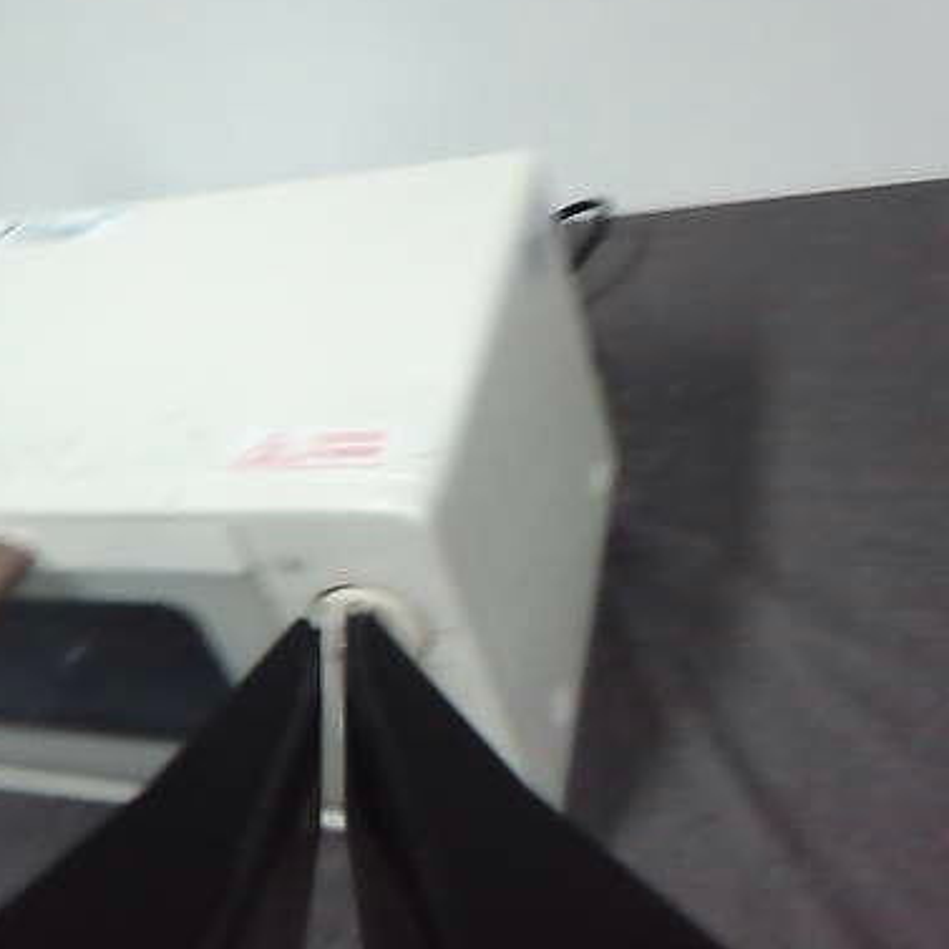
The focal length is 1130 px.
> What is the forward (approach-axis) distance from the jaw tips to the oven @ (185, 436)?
Around 23.1 cm to go.
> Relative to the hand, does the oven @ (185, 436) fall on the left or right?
Left, I think.
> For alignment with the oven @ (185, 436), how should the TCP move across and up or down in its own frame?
Go 4.7 cm left and 7.7 cm down.
